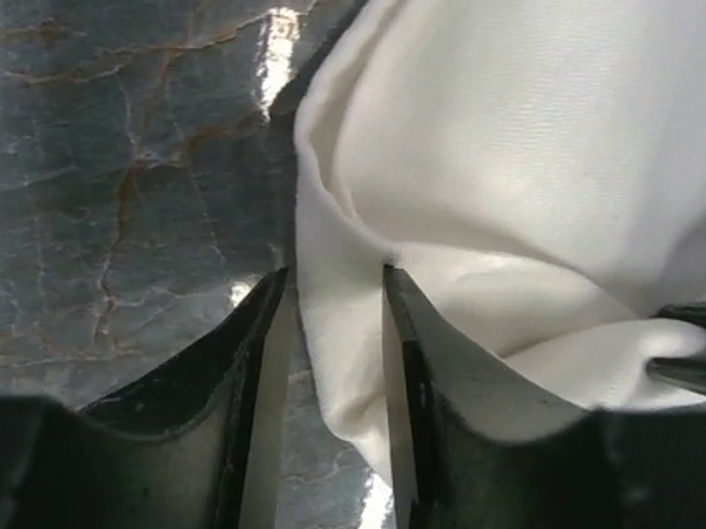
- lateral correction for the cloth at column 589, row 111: right
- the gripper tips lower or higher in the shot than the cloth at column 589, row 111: lower
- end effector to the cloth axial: 4.9 centimeters
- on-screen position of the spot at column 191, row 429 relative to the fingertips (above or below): below
